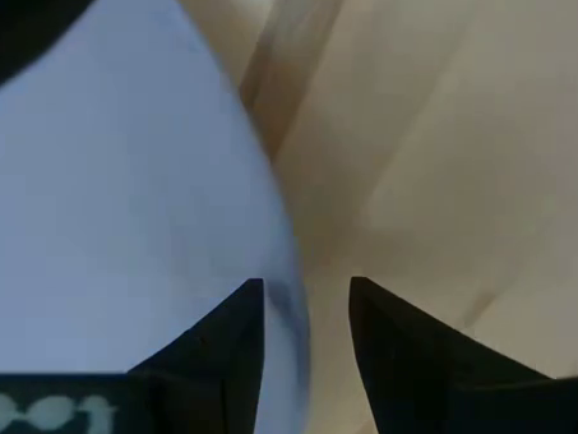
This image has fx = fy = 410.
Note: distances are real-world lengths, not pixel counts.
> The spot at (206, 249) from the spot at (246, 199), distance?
2.0 cm
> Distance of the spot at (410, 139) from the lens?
10.3 cm
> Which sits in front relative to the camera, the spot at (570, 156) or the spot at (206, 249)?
the spot at (570, 156)
